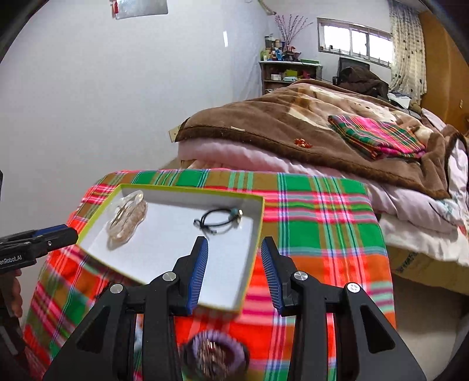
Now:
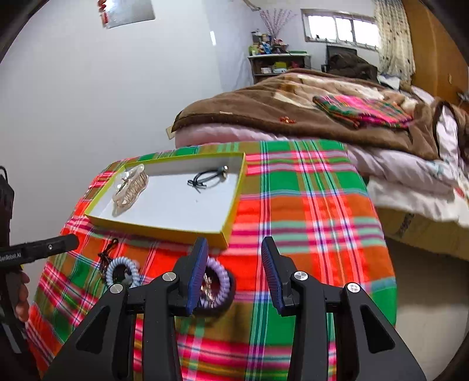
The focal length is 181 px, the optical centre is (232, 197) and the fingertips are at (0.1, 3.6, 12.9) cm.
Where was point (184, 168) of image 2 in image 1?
[190, 202]
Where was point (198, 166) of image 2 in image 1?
[206, 202]
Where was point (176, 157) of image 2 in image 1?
[181, 189]
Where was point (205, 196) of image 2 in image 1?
[214, 244]
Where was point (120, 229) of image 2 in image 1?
[115, 270]
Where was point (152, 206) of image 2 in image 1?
[152, 246]
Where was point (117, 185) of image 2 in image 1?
[112, 211]
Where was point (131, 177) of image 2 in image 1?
[128, 206]
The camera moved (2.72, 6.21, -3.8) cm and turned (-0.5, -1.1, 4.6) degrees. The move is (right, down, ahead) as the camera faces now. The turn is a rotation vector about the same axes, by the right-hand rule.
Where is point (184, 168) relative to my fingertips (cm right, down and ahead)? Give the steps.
In image 1: (190, 202)
Lens distortion: small
Without the rotation = (190, 202) rotated by (0.5, 1.1, -4.6) degrees = (194, 204)
Parallax in y = 204 − 168 = 36 px
Pixels from centre = 204 − 197 = 7 px
Depth = (focal length × move down − pixels from centre × move ahead) / parallax = (181 × 6.21 − 7 × (-3.8)) / 36 = (1124.01 − (-26.6)) / 36 = 1150.61 / 36 = 32.0 cm
Right of the camera ≈ -8.8 cm
Down from the camera ≈ -5.1 cm
Offset = (right, down, depth) − fingertips = (-8.8, -5.1, 32.0) − (0.1, 3.6, 12.9) = (-8.9, -8.7, 19.1) cm
Would closing now pinch that exact spot? no
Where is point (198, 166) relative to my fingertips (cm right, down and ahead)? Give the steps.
In image 1: (206, 202)
Lens distortion: small
Without the rotation = (206, 202) rotated by (0.5, 1.1, -4.6) degrees = (210, 202)
Parallax in y = 202 − 166 = 36 px
Pixels from centre = 202 − 197 = 5 px
Depth = (focal length × move down − pixels from centre × move ahead) / parallax = (181 × 6.21 − 5 × (-3.8)) / 36 = (1124.01 − (-19)) / 36 = 1143.01 / 36 = 31.8 cm
Right of the camera ≈ -6.2 cm
Down from the camera ≈ -5.5 cm
Offset = (right, down, depth) − fingertips = (-6.2, -5.5, 31.8) − (0.1, 3.6, 12.9) = (-6.3, -9.1, 18.9) cm
Would closing now pinch that exact spot? no
